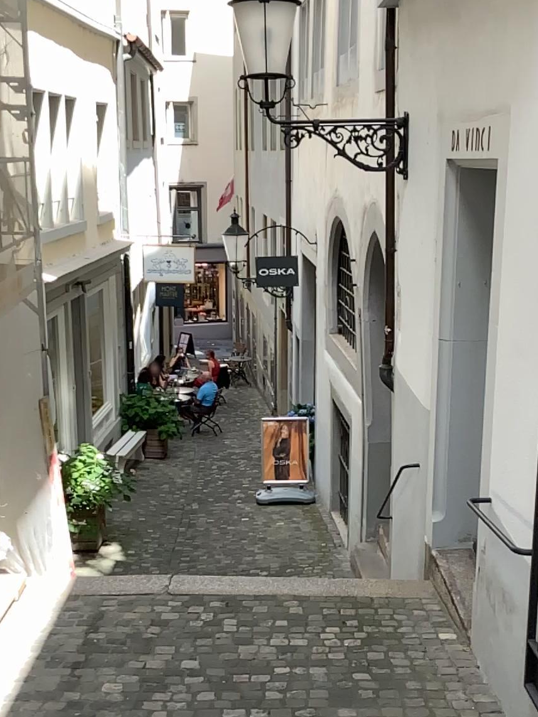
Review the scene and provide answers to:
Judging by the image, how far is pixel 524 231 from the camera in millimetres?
3888

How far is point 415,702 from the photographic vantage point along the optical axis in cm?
429

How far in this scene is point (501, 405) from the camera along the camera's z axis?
4051mm

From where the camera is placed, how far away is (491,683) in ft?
13.3

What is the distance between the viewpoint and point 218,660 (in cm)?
486

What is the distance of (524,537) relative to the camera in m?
3.86
